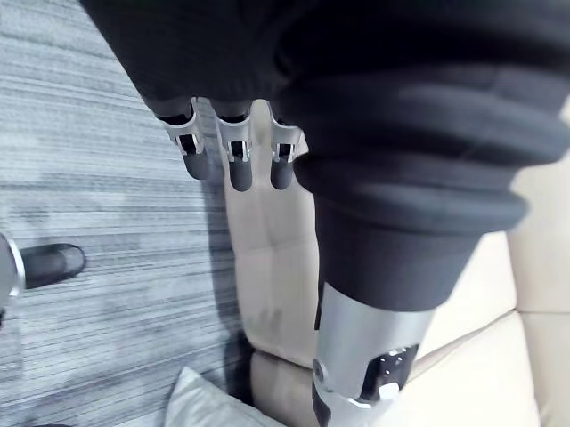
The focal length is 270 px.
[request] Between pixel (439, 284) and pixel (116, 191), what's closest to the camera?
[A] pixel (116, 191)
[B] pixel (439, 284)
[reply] [B]
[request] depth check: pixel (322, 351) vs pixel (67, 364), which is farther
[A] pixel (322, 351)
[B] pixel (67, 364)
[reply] [B]
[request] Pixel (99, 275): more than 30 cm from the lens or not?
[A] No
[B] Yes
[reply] [B]
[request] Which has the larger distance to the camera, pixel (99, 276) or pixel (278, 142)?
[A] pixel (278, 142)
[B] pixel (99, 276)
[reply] [B]
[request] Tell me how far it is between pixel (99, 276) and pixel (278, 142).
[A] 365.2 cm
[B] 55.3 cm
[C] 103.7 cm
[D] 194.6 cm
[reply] [B]
